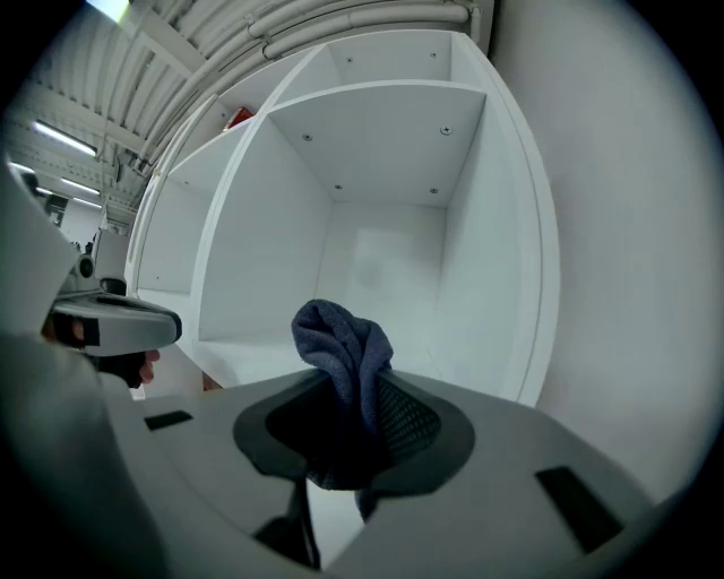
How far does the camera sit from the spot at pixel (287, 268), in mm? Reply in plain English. From the lens, the spot at pixel (287, 268) is about 275 mm away.
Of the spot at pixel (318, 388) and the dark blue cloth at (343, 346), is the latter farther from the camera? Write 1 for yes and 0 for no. 1
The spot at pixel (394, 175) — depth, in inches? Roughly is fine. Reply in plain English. Seen from the camera, the spot at pixel (394, 175) lies at a depth of 10 in.
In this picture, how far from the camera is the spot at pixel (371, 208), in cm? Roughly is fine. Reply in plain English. From where the picture was taken, the spot at pixel (371, 208) is about 36 cm away.
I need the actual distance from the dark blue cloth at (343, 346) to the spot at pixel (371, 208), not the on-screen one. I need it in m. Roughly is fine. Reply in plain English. The distance separating the dark blue cloth at (343, 346) and the spot at pixel (371, 208) is roughly 0.33 m.
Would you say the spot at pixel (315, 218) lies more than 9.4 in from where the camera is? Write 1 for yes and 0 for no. 1
